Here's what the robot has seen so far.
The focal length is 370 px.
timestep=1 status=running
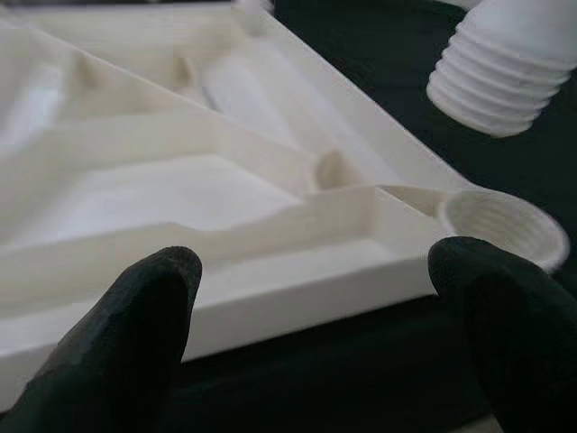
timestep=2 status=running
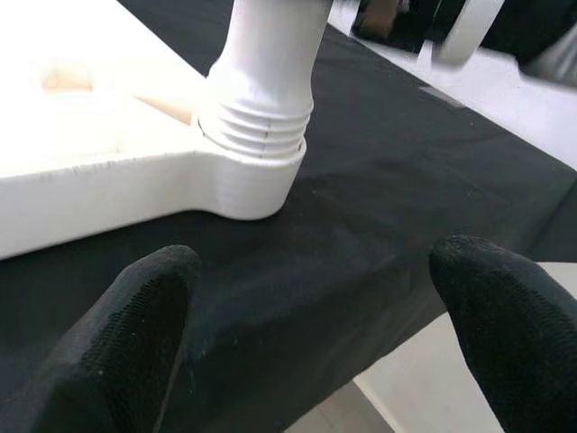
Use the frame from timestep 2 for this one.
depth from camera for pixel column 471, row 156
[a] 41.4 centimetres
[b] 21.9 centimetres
a

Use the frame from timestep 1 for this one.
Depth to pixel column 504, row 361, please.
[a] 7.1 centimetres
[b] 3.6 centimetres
a

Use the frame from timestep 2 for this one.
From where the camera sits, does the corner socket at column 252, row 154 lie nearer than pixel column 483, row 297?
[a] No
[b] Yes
a

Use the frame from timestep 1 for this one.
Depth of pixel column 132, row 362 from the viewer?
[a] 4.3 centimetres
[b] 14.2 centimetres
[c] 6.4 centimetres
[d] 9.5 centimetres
c

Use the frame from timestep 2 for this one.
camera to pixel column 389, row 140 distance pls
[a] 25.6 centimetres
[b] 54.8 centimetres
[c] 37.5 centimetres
c

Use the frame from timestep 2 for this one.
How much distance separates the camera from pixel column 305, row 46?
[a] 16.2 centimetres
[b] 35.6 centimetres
a

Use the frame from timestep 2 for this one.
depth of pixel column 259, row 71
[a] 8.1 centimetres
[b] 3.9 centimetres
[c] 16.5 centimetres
c

